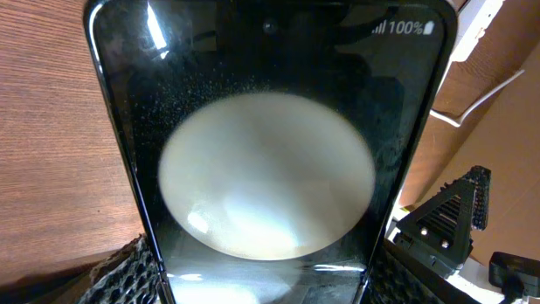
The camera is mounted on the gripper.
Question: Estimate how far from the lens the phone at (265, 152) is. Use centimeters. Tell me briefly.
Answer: Along the camera's viewing axis, the phone at (265, 152) is 6.7 cm out.

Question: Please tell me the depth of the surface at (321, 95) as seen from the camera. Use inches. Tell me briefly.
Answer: From the viewpoint of this photo, the surface at (321, 95) is 2.4 in away.

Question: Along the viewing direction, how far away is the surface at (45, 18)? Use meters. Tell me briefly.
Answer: From the lens, the surface at (45, 18) is about 0.176 m away.

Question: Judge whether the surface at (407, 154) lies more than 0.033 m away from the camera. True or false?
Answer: true

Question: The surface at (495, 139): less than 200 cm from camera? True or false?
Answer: true

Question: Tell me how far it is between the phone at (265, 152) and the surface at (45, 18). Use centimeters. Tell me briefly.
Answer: Going straight from the phone at (265, 152) to the surface at (45, 18) covers 19.5 cm.

